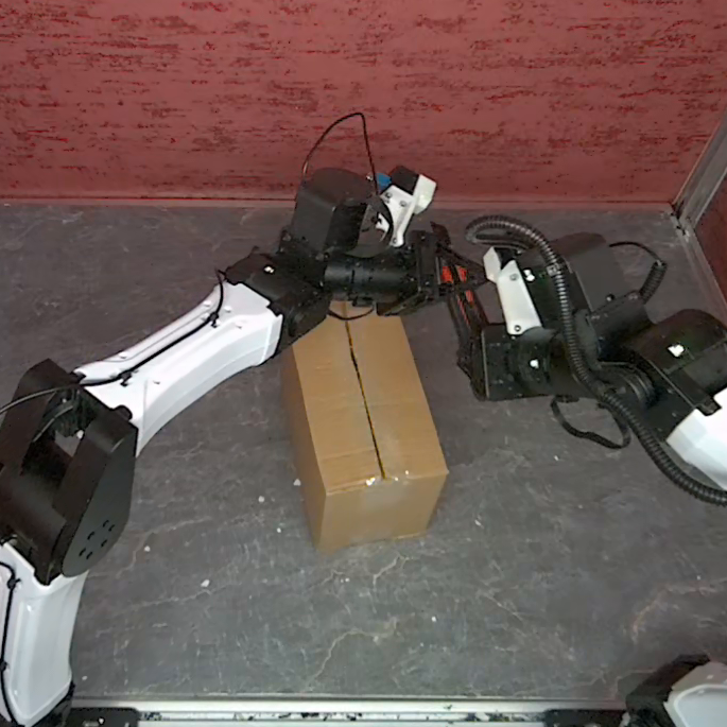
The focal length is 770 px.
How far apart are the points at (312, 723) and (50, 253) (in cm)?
74.2
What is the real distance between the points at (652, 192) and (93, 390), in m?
1.046
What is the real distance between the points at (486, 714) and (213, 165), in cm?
81.7
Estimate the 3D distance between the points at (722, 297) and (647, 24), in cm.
44.9
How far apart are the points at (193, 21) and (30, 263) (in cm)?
43.5
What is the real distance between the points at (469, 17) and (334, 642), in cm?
77.1
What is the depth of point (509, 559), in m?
0.881
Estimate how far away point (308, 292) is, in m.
0.668
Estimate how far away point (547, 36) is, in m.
1.022
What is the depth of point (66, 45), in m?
1.038
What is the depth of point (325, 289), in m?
0.696
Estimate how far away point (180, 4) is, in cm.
99.3
